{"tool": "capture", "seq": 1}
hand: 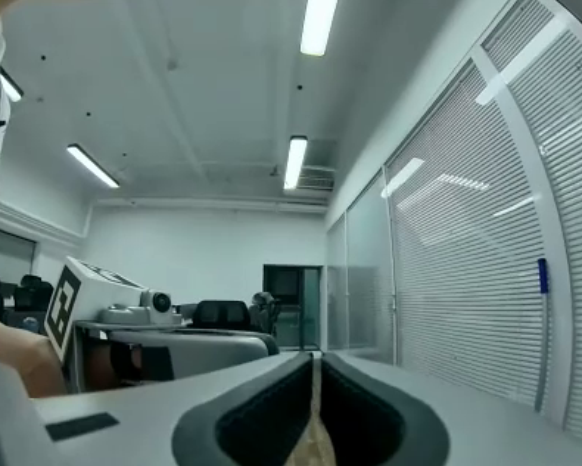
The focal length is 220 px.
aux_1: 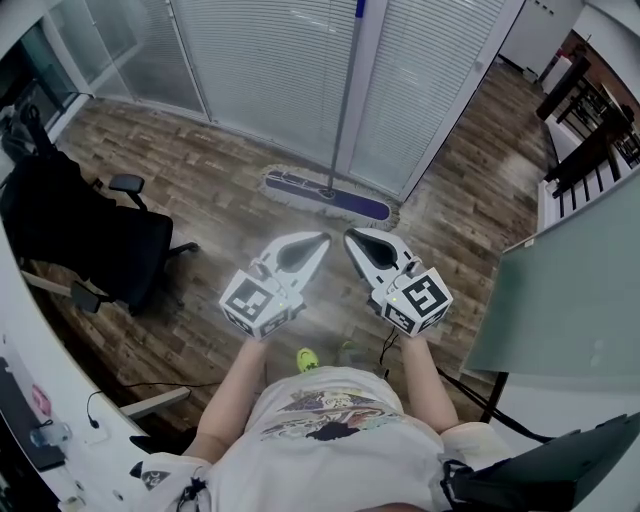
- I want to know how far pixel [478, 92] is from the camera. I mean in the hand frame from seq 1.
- 0.82 m
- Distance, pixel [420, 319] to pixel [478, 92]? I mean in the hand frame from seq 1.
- 1.41 m
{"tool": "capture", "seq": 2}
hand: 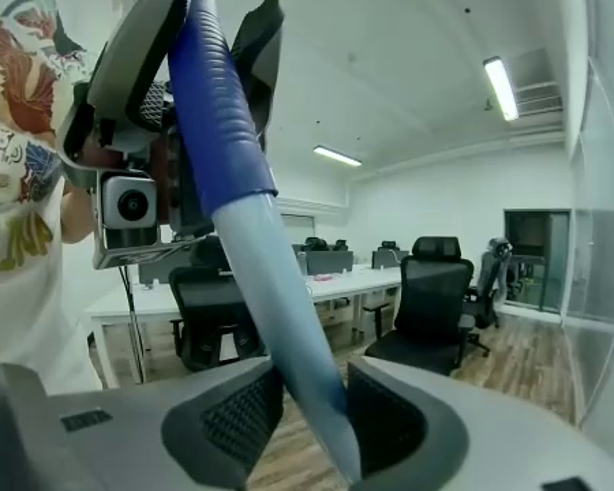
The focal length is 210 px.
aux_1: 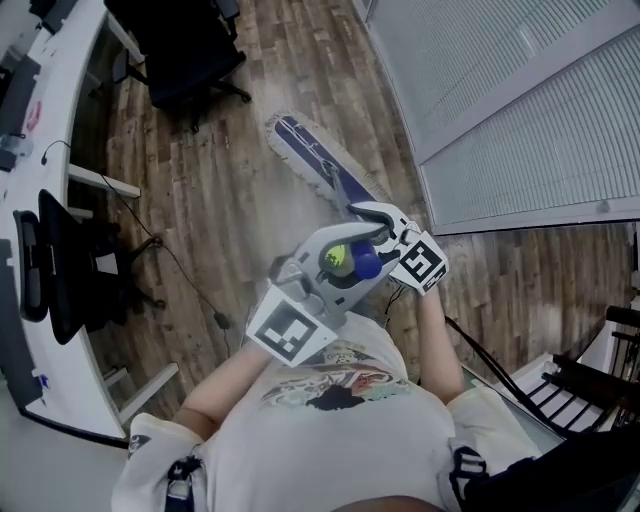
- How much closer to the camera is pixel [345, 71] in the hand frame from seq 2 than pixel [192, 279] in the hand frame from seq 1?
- 1.44 m
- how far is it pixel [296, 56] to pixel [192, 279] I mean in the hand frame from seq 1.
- 3.76 m
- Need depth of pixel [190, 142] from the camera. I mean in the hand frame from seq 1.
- 3.29 m
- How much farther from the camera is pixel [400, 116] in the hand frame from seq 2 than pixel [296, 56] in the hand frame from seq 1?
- 0.97 m
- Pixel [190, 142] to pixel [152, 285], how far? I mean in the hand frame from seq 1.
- 2.57 m
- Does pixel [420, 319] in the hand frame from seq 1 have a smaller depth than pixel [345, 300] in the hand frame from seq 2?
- yes
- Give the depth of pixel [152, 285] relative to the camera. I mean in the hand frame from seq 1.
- 3.71 m
